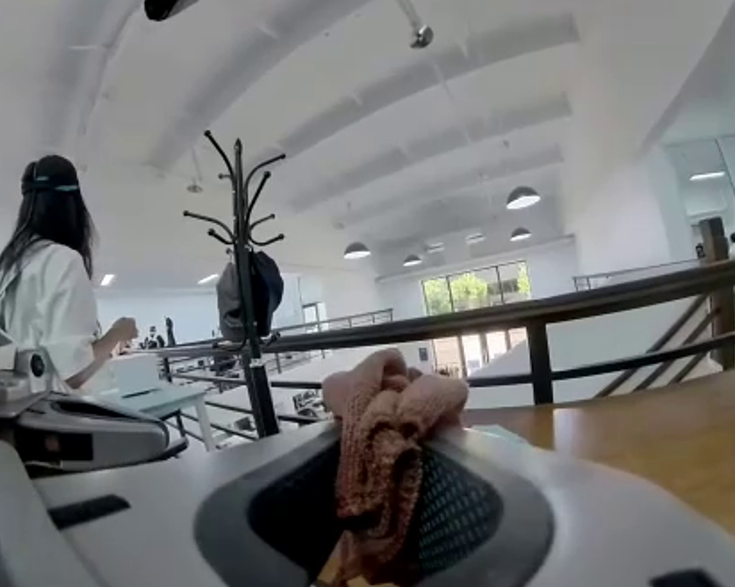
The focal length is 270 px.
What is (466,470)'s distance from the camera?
0.066 metres

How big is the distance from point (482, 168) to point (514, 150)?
705 millimetres

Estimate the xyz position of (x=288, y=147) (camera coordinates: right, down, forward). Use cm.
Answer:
(-127.1, -232.7, 394.6)

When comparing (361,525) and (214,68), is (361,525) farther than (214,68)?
No

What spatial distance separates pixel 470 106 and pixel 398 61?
1.368m

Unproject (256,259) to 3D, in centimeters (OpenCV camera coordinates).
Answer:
(-36.5, -11.1, 85.1)

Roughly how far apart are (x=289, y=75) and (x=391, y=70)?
1242 mm

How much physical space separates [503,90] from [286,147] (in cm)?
338.3

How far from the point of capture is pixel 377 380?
4.09 inches

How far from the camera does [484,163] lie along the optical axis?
465.3cm

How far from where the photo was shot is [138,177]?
3.300 m

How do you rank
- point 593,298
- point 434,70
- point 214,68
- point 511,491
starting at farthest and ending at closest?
1. point 434,70
2. point 214,68
3. point 593,298
4. point 511,491

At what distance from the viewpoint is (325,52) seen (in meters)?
2.411

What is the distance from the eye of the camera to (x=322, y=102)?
3204 mm

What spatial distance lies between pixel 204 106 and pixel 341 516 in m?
4.068

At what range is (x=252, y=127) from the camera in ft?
10.914

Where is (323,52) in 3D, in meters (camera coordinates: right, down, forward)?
(-0.501, -2.658, 2.408)

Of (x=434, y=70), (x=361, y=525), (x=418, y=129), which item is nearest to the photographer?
(x=361, y=525)

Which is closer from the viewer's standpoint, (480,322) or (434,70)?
(480,322)

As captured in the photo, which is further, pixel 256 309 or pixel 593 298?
pixel 256 309

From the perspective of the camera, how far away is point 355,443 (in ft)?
0.280

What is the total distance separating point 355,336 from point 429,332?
28.0cm

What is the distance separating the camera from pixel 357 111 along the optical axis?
134.84 inches
